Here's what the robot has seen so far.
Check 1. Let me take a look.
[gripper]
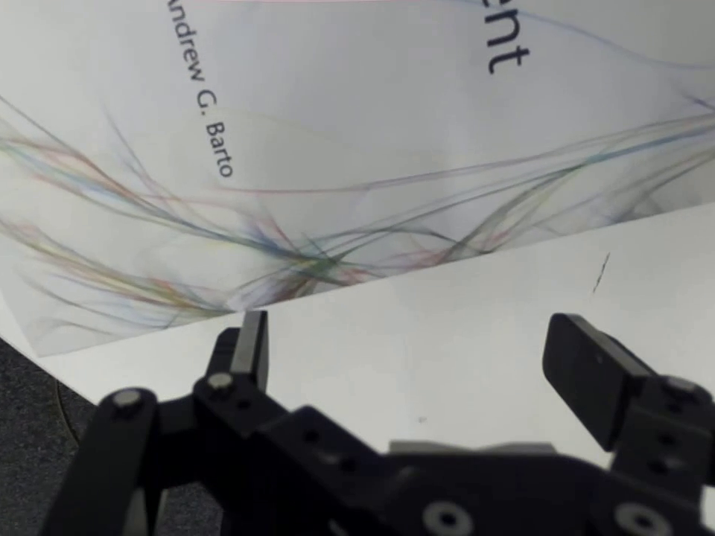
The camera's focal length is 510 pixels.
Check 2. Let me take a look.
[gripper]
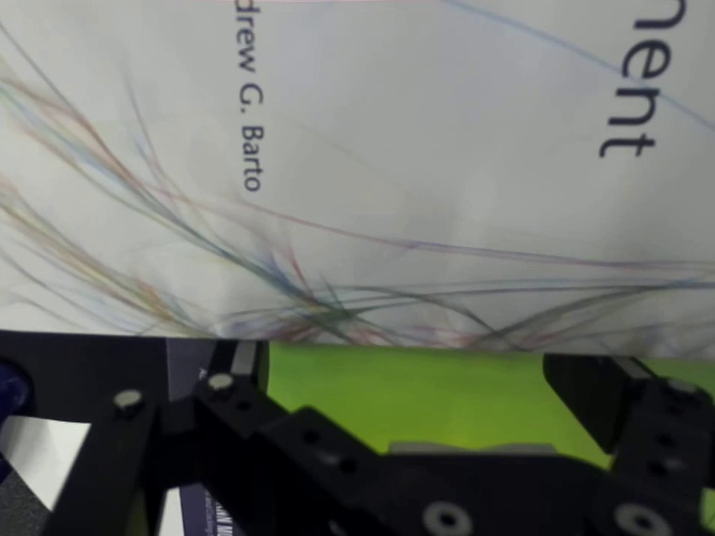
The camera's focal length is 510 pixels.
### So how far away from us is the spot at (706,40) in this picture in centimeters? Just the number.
14.0

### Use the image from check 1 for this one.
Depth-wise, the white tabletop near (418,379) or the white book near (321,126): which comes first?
white book

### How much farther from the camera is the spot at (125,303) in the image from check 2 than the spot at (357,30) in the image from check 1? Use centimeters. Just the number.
4.9

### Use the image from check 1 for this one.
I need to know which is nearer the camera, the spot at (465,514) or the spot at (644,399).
spot at (465,514)

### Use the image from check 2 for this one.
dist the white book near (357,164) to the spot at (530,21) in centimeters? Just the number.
5.7

